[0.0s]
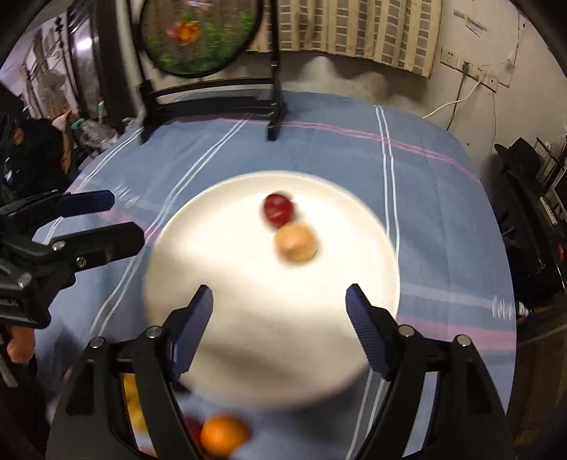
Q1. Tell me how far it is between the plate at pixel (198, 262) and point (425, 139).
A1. 48.1 cm

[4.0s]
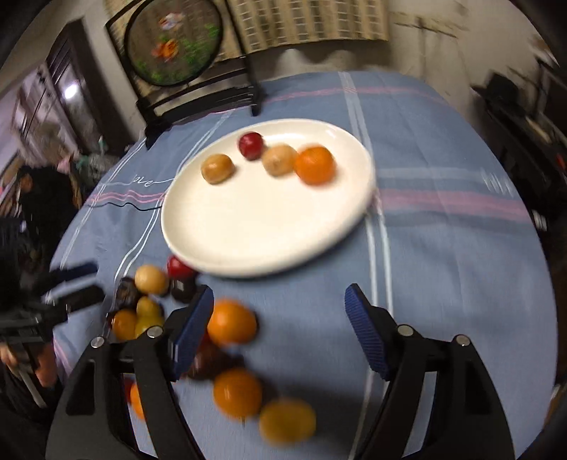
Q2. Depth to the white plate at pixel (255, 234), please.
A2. 22.6 cm

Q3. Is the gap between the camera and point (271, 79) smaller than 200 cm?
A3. yes

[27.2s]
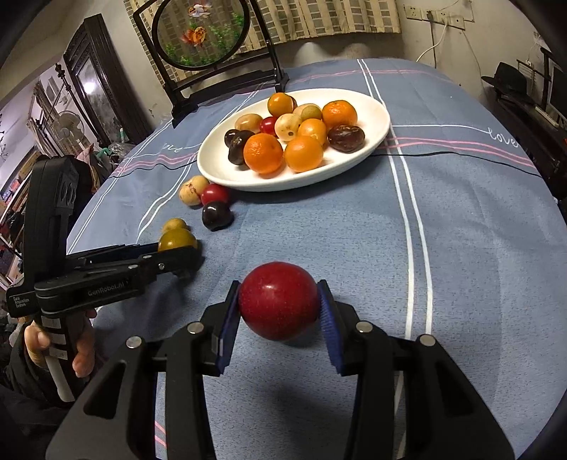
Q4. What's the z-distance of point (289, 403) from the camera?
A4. 10.3 cm

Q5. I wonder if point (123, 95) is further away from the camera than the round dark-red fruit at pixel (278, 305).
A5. yes

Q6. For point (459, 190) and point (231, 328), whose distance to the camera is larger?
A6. point (459, 190)

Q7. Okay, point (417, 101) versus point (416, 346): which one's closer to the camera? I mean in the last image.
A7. point (416, 346)

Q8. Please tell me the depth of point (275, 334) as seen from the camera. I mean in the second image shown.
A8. 16.0 cm

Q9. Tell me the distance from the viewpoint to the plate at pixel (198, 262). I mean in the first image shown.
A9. 23.2 cm

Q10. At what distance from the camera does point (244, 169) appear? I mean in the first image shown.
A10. 33.5 cm

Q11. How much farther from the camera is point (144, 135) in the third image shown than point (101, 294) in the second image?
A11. 122.7 cm

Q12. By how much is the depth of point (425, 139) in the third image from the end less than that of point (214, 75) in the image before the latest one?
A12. 56.7 cm

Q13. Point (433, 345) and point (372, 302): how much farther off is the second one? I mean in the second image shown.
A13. 9.3 cm

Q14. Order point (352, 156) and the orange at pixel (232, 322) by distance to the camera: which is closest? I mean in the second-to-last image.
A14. the orange at pixel (232, 322)

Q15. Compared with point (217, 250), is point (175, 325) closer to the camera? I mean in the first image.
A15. yes

